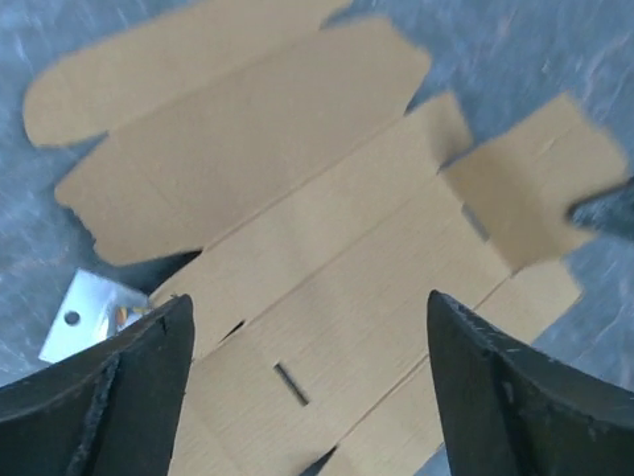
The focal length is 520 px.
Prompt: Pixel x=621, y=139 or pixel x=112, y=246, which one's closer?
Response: pixel x=112, y=246

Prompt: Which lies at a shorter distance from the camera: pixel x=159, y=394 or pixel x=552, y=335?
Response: pixel x=159, y=394

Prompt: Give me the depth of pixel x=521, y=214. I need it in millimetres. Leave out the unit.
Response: 331

